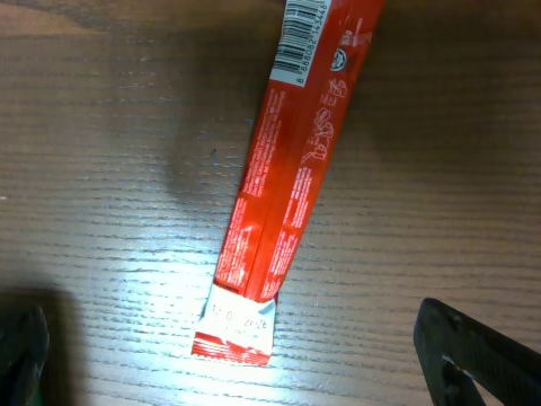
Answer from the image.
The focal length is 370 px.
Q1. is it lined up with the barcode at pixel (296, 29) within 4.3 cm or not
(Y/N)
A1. N.

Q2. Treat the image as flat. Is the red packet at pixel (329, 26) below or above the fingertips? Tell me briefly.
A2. In the image, the red packet at pixel (329, 26) is above the fingertips.

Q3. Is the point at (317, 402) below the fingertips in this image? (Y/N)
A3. Y.

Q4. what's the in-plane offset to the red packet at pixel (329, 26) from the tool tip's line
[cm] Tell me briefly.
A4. Jog 3.7 cm to the right and 7.4 cm up.

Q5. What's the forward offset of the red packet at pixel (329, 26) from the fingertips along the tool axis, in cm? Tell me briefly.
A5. The red packet at pixel (329, 26) is 7.1 cm ahead.

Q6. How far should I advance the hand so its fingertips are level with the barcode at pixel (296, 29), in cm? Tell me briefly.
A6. That'd be 7.2 cm.

